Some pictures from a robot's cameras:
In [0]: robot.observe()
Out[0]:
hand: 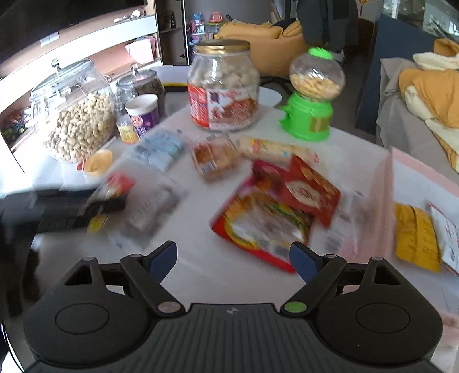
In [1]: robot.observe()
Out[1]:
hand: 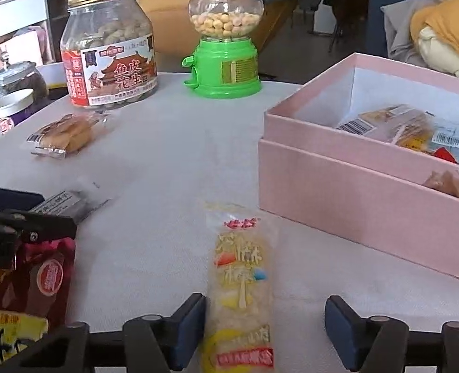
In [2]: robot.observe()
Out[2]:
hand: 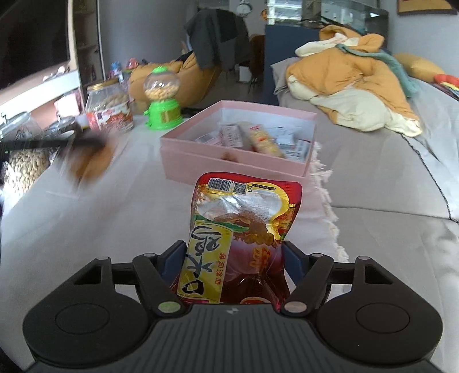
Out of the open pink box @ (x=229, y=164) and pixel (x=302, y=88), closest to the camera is the open pink box @ (x=229, y=164).
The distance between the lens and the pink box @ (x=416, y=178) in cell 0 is 0.214 m.
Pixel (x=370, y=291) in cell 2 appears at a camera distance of 0.055 m.
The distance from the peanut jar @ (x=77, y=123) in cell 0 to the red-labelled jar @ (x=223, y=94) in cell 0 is 0.466 m.
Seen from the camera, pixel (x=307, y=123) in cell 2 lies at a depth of 0.365 m.
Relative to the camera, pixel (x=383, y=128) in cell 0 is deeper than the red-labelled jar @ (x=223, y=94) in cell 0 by 0.627 m.
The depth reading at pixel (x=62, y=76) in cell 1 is 0.875 m.
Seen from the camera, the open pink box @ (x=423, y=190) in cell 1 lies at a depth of 0.155 m.
